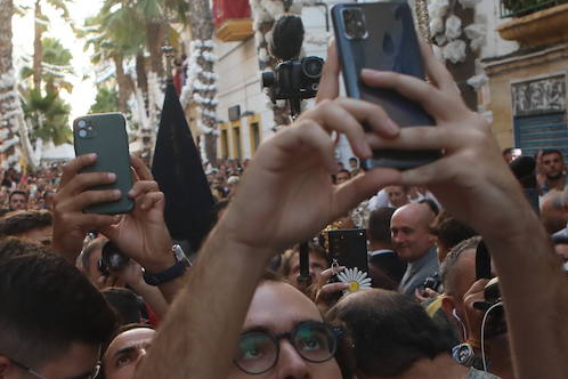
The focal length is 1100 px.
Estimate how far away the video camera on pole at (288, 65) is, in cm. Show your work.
Edges: (299, 15), (278, 106)
Physical span ~ 26.0 cm
Span in pixels = sqrt((299 - 278)**2 + (106 - 15)**2) = 93 px
Depth = focal length * physical span / span in pixels = 1100 * 26.0 / 93 = 307.5 cm
